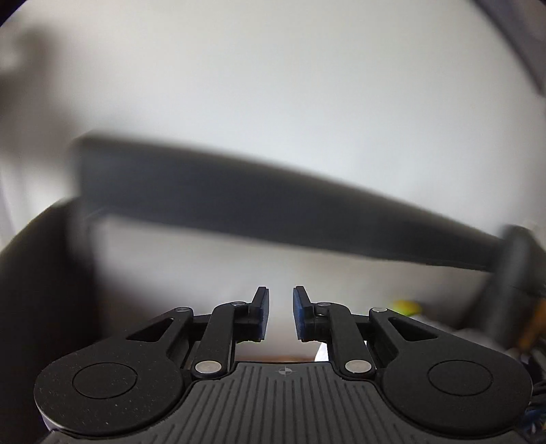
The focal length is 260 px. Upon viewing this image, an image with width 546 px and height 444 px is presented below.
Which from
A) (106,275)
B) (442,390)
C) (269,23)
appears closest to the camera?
(442,390)

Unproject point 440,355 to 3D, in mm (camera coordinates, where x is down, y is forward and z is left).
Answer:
(36, 57, -45)

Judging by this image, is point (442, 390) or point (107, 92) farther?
point (107, 92)

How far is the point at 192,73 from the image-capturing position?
35.5 cm

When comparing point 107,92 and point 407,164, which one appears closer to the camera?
point 107,92

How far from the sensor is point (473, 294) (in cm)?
77.4

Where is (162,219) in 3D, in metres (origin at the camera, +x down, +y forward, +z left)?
(-0.024, 0.431, 0.227)

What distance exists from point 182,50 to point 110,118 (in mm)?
186

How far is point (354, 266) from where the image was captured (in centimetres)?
57.0

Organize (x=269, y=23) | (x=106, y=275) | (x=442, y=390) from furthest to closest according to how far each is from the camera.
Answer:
(x=106, y=275)
(x=269, y=23)
(x=442, y=390)

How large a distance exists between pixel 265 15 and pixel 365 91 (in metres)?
0.242

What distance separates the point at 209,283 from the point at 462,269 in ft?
2.548

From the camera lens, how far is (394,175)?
1.749 ft

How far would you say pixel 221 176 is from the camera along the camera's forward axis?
42.1cm

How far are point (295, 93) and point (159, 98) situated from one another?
0.819 feet

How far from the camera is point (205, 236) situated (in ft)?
1.523

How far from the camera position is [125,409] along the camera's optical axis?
0.123ft

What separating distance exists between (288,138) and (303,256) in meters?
0.242

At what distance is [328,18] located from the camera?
0.336 meters

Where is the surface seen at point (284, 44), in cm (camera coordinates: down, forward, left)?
(-33.3, 35.5, 0.0)

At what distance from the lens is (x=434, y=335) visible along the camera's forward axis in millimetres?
69

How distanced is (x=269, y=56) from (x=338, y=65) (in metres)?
0.131

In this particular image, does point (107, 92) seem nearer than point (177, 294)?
Yes
